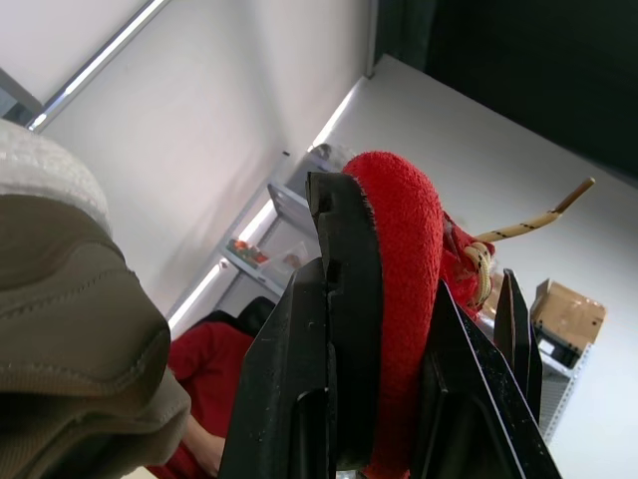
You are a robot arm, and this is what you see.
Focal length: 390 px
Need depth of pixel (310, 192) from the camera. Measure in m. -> approx. 0.093 m
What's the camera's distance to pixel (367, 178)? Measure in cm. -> approx. 8.1 cm
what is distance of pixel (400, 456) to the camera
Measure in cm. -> approx. 6.7 cm
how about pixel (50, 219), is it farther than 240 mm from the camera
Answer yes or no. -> no
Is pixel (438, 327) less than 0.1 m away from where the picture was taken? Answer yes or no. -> yes
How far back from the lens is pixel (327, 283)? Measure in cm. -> approx. 7.5 cm
